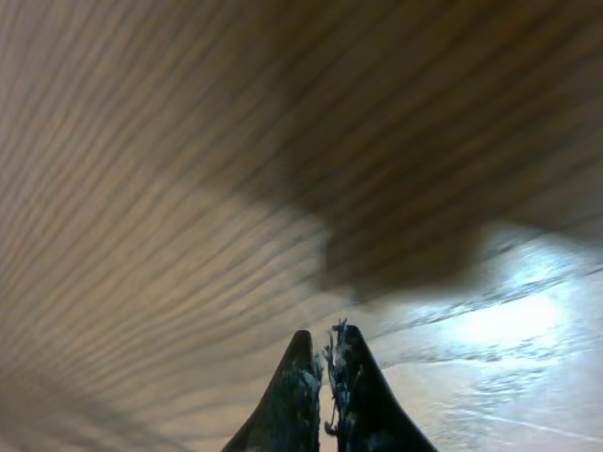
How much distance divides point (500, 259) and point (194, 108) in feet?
0.262

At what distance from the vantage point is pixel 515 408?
0.103m

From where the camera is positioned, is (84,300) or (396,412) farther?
(84,300)

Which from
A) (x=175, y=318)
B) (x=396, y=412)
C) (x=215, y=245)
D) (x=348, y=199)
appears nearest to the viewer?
(x=396, y=412)

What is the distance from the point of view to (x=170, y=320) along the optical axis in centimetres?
14.2

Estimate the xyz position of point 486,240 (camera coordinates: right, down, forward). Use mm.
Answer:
(40, 3, 87)

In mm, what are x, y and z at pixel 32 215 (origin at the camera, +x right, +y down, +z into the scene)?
(-94, -4, 145)

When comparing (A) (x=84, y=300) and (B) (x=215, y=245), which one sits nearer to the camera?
(B) (x=215, y=245)

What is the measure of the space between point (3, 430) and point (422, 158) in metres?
0.303

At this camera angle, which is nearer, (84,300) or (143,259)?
(143,259)

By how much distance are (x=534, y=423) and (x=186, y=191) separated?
0.111 metres

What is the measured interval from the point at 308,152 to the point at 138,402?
0.143m

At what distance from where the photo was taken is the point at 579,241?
8.0 cm

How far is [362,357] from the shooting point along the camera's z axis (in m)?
0.082

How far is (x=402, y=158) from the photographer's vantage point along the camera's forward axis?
8.6cm

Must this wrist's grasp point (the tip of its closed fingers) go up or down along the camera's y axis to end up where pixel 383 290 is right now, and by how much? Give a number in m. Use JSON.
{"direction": "up", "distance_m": 0.018}

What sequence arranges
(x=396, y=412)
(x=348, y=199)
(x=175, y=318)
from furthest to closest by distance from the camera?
(x=175, y=318) > (x=348, y=199) > (x=396, y=412)

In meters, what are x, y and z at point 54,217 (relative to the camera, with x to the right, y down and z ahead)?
(-0.084, -0.003, 0.141)

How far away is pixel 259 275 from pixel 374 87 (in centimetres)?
6.1

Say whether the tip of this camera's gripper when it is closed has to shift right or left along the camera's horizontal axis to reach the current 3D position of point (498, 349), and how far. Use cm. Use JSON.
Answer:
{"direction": "right", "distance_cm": 4.5}

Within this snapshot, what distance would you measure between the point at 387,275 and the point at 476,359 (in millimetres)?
32

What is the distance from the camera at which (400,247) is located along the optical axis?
96mm

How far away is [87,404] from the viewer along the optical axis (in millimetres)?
196

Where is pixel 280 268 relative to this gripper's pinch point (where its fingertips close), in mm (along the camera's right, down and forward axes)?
(-9, -23, 18)

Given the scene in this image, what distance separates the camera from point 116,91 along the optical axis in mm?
107

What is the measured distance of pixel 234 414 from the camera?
153 mm

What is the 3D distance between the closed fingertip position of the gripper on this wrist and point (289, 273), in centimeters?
2.9
